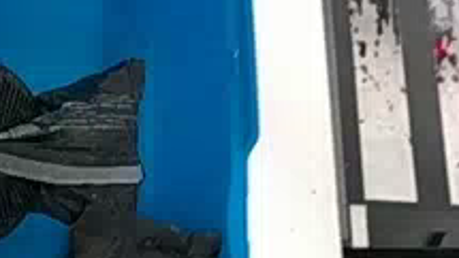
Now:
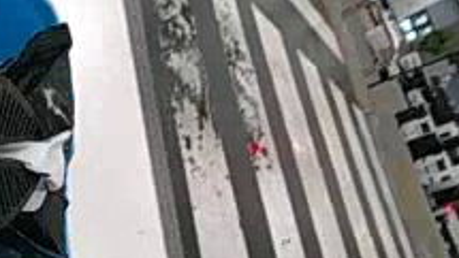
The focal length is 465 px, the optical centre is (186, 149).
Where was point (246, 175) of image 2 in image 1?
[426, 87]
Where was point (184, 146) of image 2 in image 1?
[358, 52]
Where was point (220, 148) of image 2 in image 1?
[399, 55]
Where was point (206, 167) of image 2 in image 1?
[380, 77]
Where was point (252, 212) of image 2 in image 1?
[428, 129]
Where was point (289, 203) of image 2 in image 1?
out of view
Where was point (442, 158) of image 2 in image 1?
out of view
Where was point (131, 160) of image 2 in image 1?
[310, 113]
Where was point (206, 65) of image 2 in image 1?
out of view
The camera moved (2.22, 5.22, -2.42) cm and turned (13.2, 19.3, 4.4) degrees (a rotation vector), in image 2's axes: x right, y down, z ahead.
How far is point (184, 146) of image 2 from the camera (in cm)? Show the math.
In image 1: (358, 52)
Lens distortion: small
With the camera's turn undone = (358, 52) rotated by (-13.2, -19.3, -4.4) degrees = (189, 158)
Shift in y = 158 - 146 = 12 px
Pixels from centre = 158 - 149 = 9 px
Depth = (focal length * move down - pixels from centre * move ahead) / shift = (465 * 5.22 - 9 * (-2.42)) / 12 = (2427.3 - (-21.78)) / 12 = 2449.08 / 12 = 204.1 cm
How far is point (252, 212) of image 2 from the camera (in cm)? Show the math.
In image 1: (428, 129)
Lens distortion: small
With the camera's turn undone = (428, 129) rotated by (-13.2, -19.3, -4.4) degrees = (256, 223)
Shift in y = 223 - 212 = 11 px
Pixels from centre = 223 - 149 = 74 px
Depth = (focal length * move down - pixels from centre * move ahead) / shift = (465 * 5.22 - 74 * (-2.42)) / 11 = (2427.3 - (-179.08)) / 11 = 2606.38 / 11 = 236.9 cm
